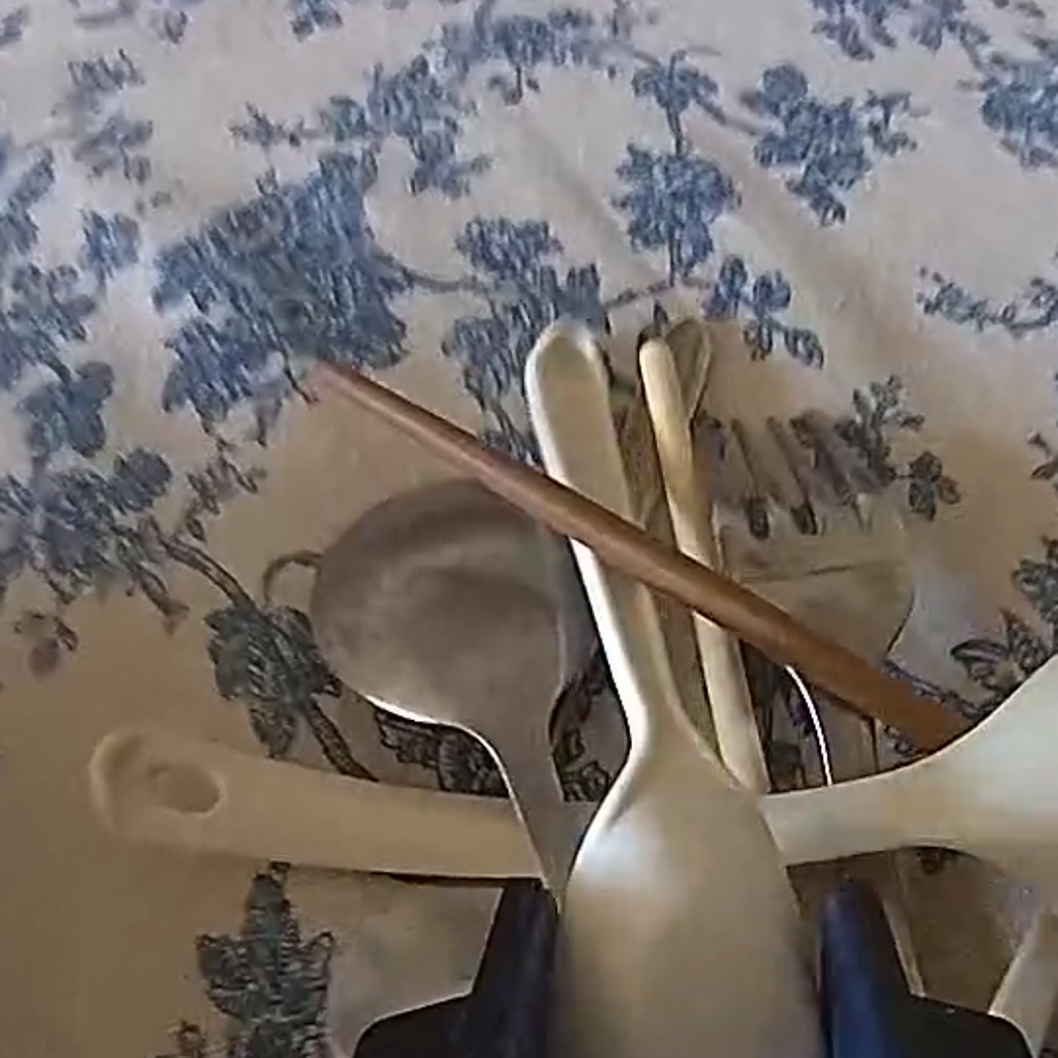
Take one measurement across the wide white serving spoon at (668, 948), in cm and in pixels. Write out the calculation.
True span ≈ 2.5 cm
Endpoints: (562, 948), (808, 948)
Span in the image = 808 − 562 = 246 px
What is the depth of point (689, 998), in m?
0.111
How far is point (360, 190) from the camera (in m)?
0.226
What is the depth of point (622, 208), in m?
0.228
